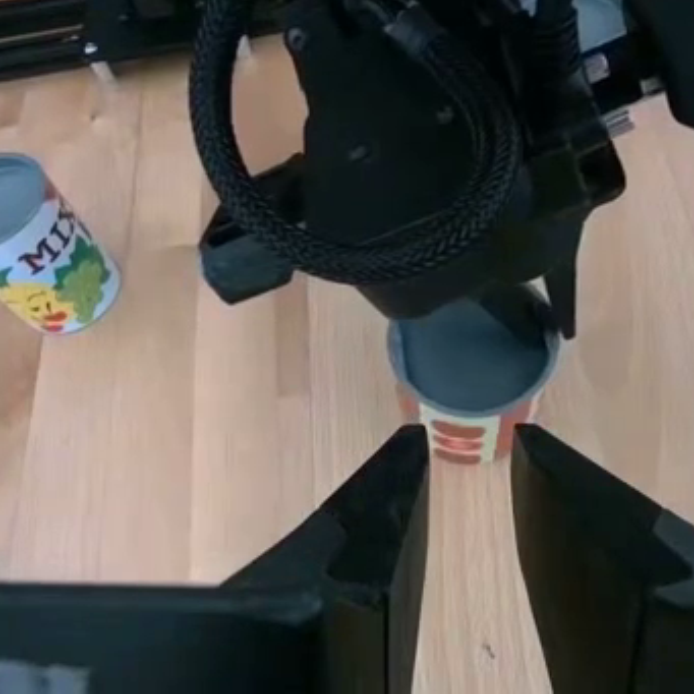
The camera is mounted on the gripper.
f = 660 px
side offset from the fingertips to the pineapple-labelled can at 3,226 - 0.212 m left
the pineapple-labelled can at 3,226 forward offset from the gripper tips along the tool axis - 0.228 m
